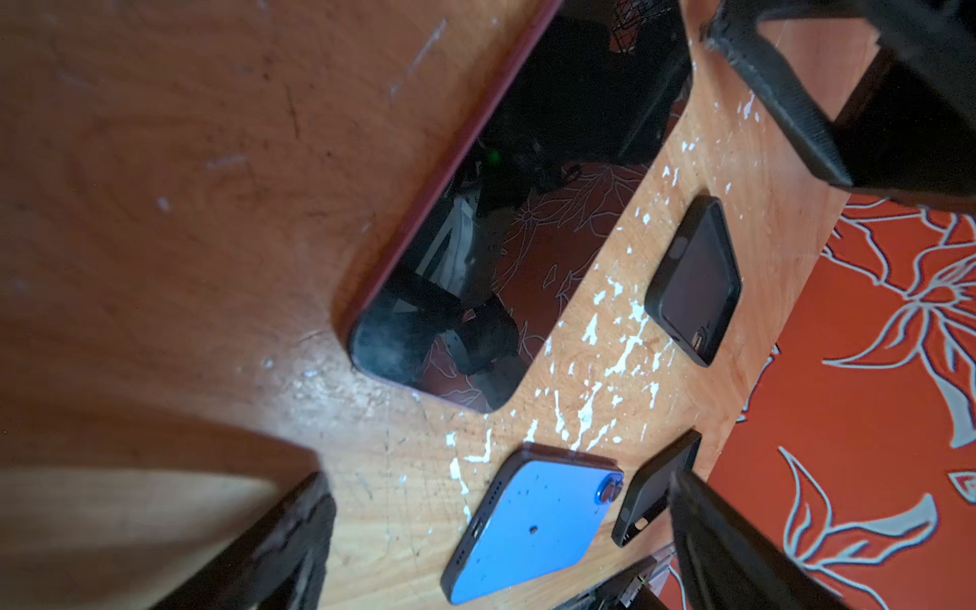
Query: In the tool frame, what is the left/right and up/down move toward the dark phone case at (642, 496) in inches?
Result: 5.3 to the right, 8.0 down
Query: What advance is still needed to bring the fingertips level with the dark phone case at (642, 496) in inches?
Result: 5.3
